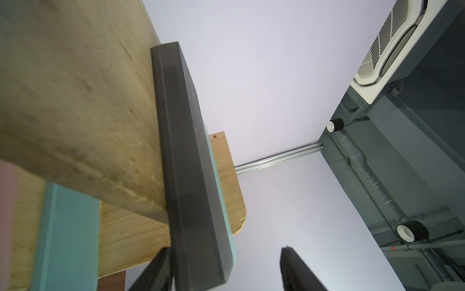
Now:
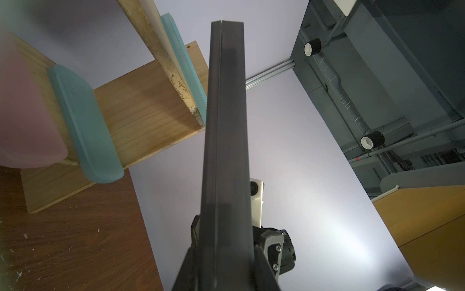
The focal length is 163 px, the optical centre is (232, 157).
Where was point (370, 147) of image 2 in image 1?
[411, 239]
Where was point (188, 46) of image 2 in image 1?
[214, 136]
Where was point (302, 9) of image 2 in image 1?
[333, 102]
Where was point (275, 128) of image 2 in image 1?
[300, 216]
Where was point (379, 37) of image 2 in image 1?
[406, 125]
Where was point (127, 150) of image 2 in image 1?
[114, 252]
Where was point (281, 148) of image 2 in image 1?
[307, 244]
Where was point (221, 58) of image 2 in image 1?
moved
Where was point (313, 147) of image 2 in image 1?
[348, 250]
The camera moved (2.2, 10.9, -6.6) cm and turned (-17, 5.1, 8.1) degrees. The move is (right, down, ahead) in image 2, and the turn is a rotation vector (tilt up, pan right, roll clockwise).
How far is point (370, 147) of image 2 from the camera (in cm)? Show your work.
Match in image 1: (411, 239)
Lens distortion: small, but non-square pixels can throw off triangulation
Estimated depth ≈ 185.9 cm
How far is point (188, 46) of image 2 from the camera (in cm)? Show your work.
Match in image 1: (214, 136)
Lens distortion: small, but non-square pixels can throw off triangulation
Estimated depth ≈ 39.1 cm
